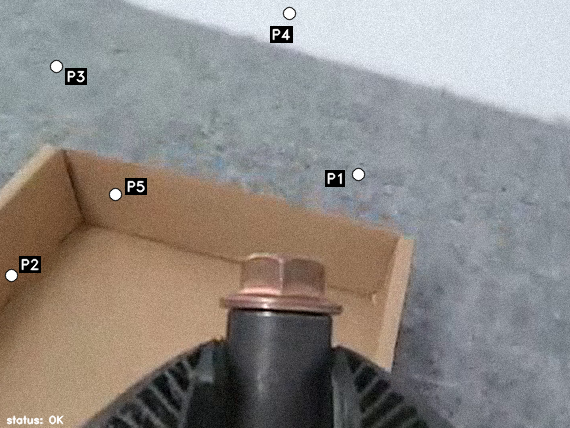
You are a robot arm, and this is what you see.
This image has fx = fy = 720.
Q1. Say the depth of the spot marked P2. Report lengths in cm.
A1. That's 28.2 centimeters.

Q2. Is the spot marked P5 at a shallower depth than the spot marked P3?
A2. yes

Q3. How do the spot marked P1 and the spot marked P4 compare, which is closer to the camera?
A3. That would be the spot marked P1.

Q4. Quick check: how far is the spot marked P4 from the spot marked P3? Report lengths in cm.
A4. About 13.6 centimeters.

